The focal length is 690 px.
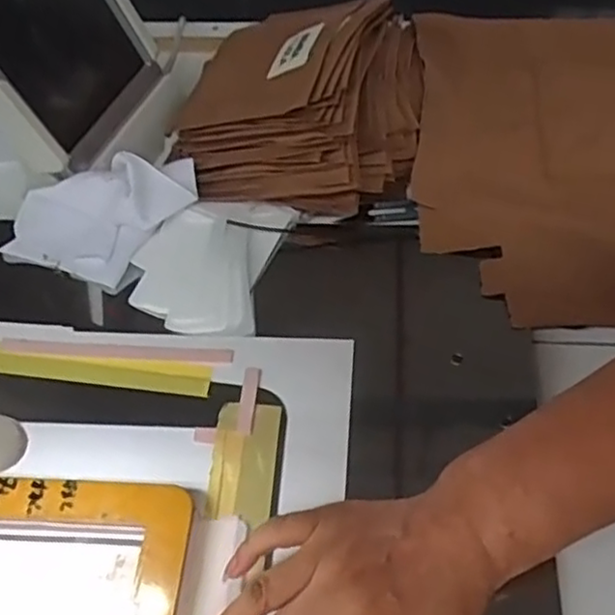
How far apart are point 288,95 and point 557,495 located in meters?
0.35

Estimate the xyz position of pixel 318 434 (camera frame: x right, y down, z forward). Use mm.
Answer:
(7, 82, 447)

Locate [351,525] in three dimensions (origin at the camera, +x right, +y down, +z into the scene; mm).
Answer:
(23, 115, 364)

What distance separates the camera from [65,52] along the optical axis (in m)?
0.60

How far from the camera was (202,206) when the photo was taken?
0.54 m

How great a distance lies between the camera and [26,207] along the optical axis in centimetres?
55.8

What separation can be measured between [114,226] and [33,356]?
4.46 inches

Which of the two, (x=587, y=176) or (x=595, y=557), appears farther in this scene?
(x=587, y=176)

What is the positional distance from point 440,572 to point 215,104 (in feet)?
1.40

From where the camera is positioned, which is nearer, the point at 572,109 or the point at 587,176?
the point at 587,176

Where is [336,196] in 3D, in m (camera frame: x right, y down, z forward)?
(0.023, -0.088, 0.547)

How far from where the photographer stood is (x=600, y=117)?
0.64 metres

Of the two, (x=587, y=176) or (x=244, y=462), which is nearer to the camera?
(x=244, y=462)

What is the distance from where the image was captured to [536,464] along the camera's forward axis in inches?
14.08

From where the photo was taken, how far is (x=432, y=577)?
1.141 feet

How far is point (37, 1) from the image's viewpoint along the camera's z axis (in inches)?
22.45

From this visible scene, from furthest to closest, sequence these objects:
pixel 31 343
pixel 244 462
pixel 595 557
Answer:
pixel 31 343
pixel 244 462
pixel 595 557

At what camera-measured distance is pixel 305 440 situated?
447 millimetres

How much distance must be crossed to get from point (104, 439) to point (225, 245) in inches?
6.53

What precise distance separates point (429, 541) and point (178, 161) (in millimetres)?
338

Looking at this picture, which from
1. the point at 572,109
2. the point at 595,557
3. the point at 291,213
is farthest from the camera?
the point at 572,109

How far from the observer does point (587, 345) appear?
49.1 centimetres

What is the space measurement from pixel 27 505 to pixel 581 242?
1.393 ft
